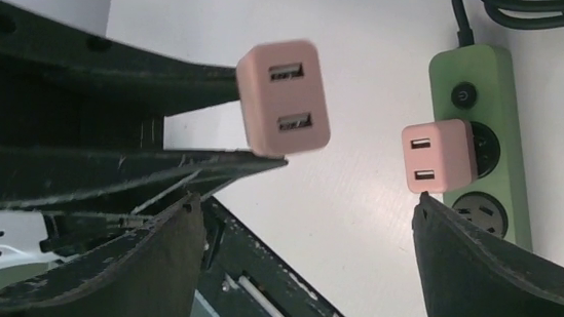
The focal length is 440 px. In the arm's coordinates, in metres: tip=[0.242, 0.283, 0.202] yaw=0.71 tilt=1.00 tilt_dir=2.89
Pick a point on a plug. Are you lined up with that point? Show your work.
Plug: at (278, 74)
Going straight down, the gripper lands at: (488, 151)
Gap right in the picture ≈ -0.014 m
Gap up in the picture ≈ 0.042 m
Picture right, in the arm's axes = (cos(yaw), sin(yaw)) = (cos(0.71), sin(0.71)) = (0.758, 0.652)
Picture up, in the arm's axes = (-sin(yaw), cos(yaw)) = (-0.652, 0.758)
Move = gap right × picture right + gap up × picture up = -0.014 × (0.758, 0.652) + 0.042 × (-0.652, 0.758) = (-0.038, 0.023) m
Target = tip + move = (0.242, 0.283) + (-0.038, 0.023) = (0.204, 0.306) m
Length of the move = √((-0.038)² + 0.023²) = 0.044 m
Lined up (within 0.02 m)? 0.044 ≥ 0.02, so no
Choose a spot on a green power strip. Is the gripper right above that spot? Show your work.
Green power strip: at (490, 201)
Going straight down, the gripper lands at: (488, 151)
Gap right in the picture ≈ 0.004 m
Gap up in the picture ≈ -0.031 m
Picture right, in the arm's axes = (cos(yaw), sin(yaw)) = (cos(0.71), sin(0.71)) = (0.758, 0.652)
Picture up, in the arm's axes = (-sin(yaw), cos(yaw)) = (-0.652, 0.758)
Move = gap right × picture right + gap up × picture up = 0.004 × (0.758, 0.652) + (-0.031) × (-0.652, 0.758) = (0.023, -0.021) m
Target = tip + move = (0.242, 0.283) + (0.023, -0.021) = (0.265, 0.262) m
Length of the move = √(0.023² + (-0.021)²) = 0.031 m
Lined up (within 0.02 m)? 0.031 ≥ 0.02, so no
